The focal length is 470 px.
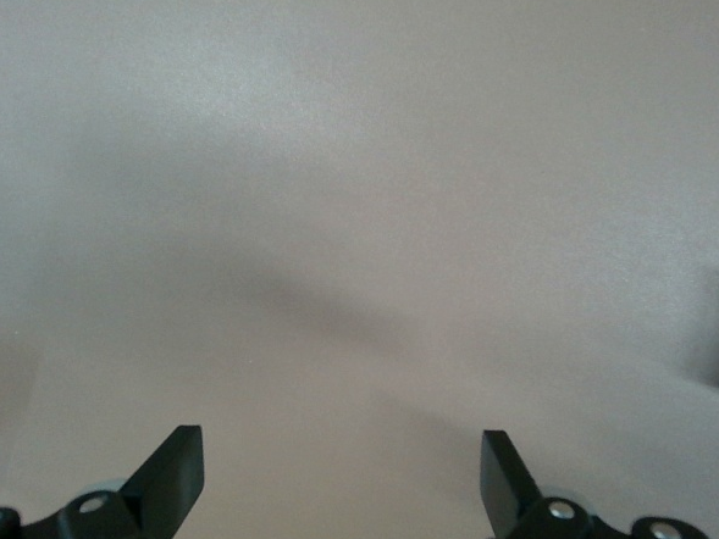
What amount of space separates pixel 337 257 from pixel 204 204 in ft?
0.297

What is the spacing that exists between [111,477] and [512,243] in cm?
31.1

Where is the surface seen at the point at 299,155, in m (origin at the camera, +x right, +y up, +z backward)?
(-0.035, 0.068, -0.283)

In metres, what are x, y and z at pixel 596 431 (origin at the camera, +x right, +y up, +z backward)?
(0.137, -0.093, -0.267)

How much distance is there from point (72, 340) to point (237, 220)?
0.147m

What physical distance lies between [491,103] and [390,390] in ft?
0.580

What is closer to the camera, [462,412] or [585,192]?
[585,192]

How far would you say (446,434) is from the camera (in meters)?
0.283

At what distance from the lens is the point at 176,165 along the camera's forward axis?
297 mm

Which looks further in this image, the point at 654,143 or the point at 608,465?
the point at 608,465

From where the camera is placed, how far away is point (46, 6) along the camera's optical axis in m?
0.302

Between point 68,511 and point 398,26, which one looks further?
point 398,26

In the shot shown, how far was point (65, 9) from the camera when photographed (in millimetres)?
301

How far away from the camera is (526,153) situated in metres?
0.259

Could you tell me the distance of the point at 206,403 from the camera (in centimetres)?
31.0

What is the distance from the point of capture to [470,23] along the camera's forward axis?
0.257 m

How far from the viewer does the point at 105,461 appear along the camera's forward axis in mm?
329

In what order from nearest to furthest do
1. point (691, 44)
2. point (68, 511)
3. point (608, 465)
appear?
point (68, 511) → point (691, 44) → point (608, 465)

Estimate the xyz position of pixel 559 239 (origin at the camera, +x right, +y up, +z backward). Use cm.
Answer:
(11.2, 1.7, -26.0)

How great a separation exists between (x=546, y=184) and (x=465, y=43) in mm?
90

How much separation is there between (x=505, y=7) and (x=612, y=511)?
293 mm

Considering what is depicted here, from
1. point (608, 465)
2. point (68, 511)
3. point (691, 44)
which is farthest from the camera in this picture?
point (608, 465)

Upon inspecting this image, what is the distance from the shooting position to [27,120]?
1.028 ft
